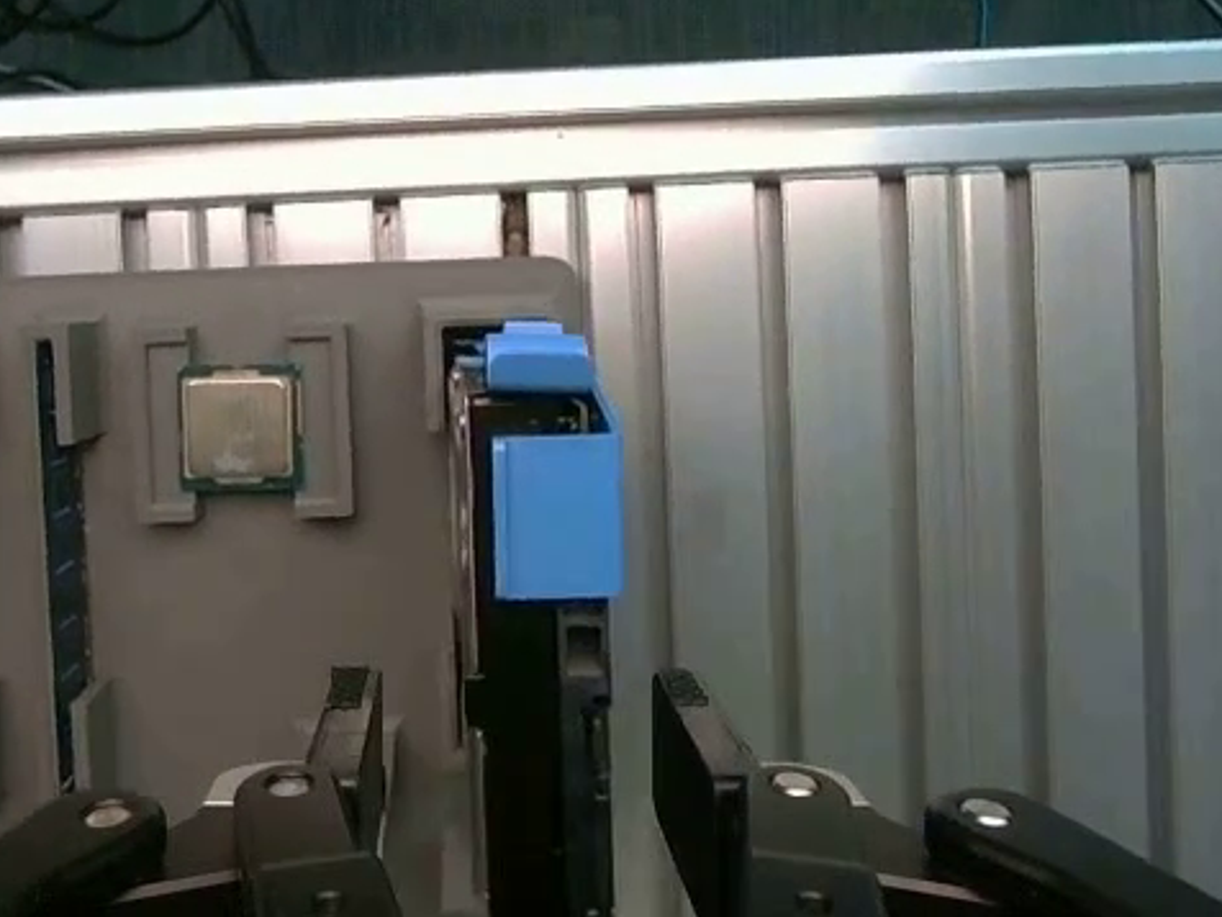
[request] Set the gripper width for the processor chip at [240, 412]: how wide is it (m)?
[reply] Roughly 0.035 m.
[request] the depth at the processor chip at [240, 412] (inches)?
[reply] The processor chip at [240, 412] sits about 11.8 in away.
